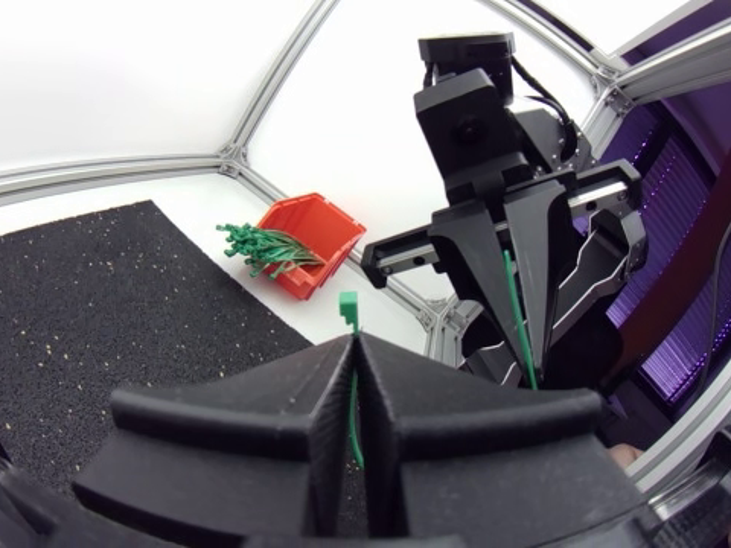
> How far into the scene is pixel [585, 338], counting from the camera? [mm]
1238 millimetres
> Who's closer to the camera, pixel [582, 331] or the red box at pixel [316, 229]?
The red box at pixel [316, 229]
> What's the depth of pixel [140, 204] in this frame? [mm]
503 millimetres
